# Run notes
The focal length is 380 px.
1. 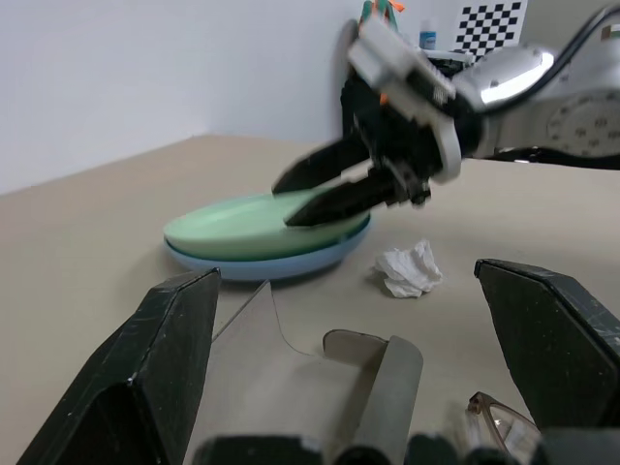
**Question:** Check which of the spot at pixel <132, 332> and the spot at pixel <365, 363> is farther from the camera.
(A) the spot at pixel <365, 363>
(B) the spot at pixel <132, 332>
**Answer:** A

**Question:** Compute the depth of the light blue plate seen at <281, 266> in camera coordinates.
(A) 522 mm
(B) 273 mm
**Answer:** B

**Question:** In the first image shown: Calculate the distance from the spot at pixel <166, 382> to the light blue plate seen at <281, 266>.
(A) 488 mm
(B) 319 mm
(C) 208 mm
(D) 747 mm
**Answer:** C

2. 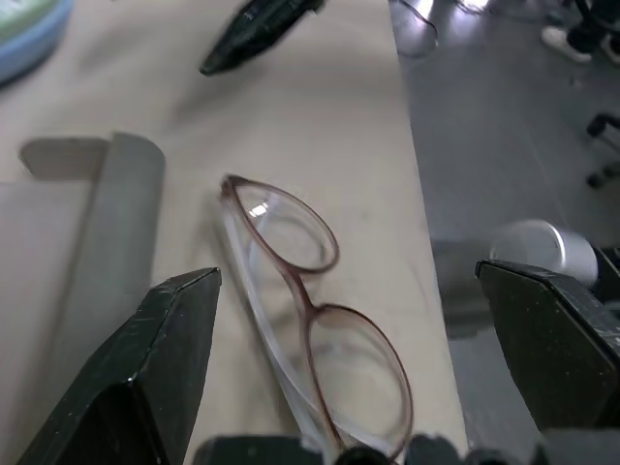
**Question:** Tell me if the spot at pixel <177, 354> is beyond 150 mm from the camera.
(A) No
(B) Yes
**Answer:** A

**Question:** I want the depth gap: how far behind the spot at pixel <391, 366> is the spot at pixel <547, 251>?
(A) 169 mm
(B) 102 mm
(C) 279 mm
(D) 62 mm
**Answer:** A

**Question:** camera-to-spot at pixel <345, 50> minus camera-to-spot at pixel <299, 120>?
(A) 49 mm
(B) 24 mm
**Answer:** A

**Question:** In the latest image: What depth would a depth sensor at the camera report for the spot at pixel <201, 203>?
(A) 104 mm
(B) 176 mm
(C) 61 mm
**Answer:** B

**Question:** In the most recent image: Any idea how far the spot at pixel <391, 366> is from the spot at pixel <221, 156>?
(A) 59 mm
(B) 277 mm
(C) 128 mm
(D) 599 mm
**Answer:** C

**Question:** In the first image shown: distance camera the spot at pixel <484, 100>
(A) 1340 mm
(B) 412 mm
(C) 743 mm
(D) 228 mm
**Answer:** D

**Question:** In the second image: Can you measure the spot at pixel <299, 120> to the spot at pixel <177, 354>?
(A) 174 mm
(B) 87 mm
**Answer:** A

